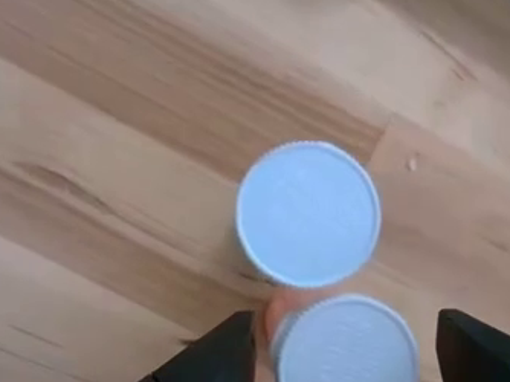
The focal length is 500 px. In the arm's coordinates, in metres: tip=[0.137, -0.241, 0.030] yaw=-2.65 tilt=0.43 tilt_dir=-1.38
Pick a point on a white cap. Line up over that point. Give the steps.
White cap: at (309, 216)
Going straight down, the gripper lands at: (355, 327)
Offset right in the image ≈ -0.014 m
Offset up in the image ≈ 0.022 m
Image right, in the arm's axes = (cos(yaw), sin(yaw)) = (cos(-2.65), sin(-2.65)) = (-0.882, -0.472)
Image up, in the arm's axes = (-sin(yaw), cos(yaw)) = (0.472, -0.882)
Move = offset right * image right + offset up * image up = -0.014 * (-0.882, -0.472) + 0.022 * (0.472, -0.882) = (0.023, -0.013) m
Target = tip + move = (0.137, -0.241) + (0.023, -0.013) = (0.160, -0.254) m
Length of the move = sqrt(0.023^2 + (-0.013)^2) = 0.026 m
Lined up before the move (within 0.02 m)? 0.026 >= 0.02, so no
